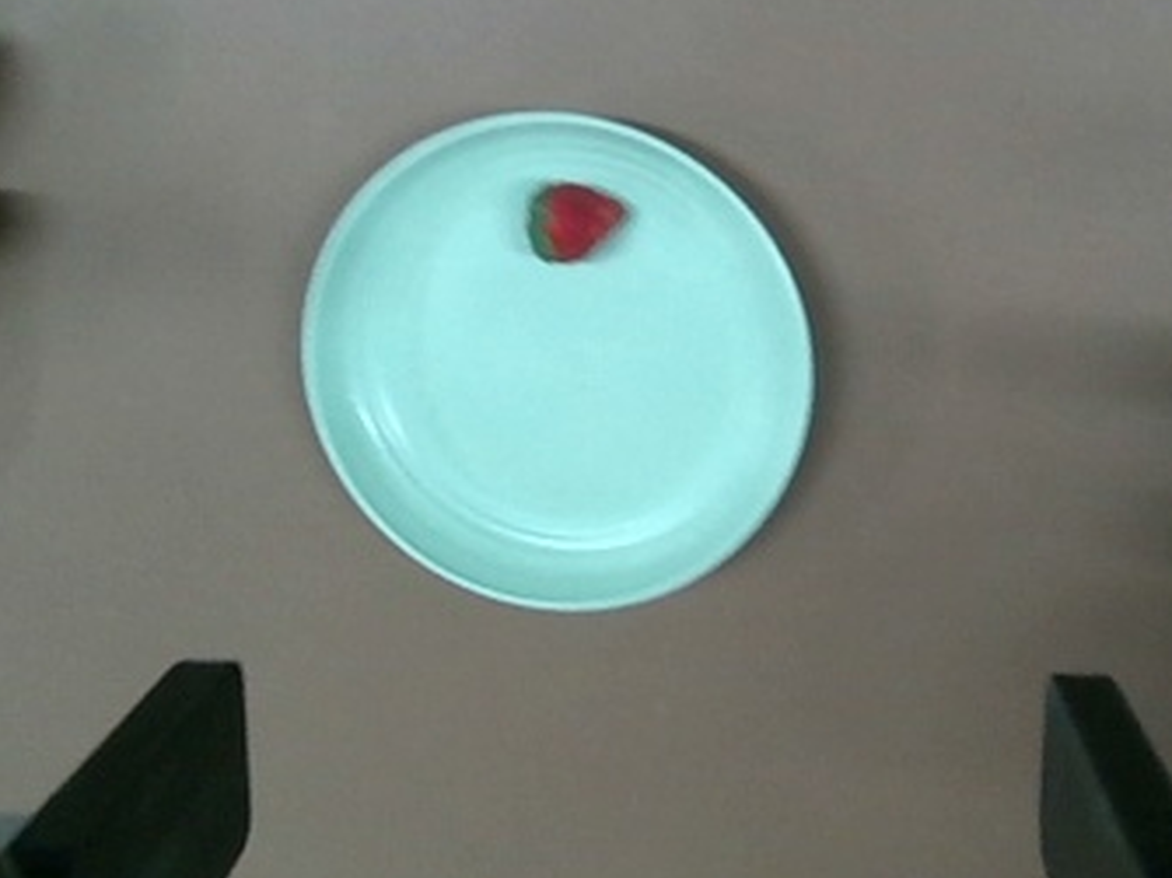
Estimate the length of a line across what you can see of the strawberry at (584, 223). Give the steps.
Actual size ~ 3.8 cm
Opposite edges: (530, 223), (624, 223)
Apparent size = 624 - 530 = 94 px
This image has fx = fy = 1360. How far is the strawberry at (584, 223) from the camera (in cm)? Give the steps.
Distance from the camera = focal length * actual size / apparent size = 1360 * 3.8 / 94 = 55.0 cm
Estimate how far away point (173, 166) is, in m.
0.549
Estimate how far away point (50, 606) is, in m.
0.592
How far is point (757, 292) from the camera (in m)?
0.526
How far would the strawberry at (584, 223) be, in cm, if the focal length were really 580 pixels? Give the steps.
Distance from the camera = focal length * actual size / apparent size = 580 * 3.8 / 94 = 23.4 cm
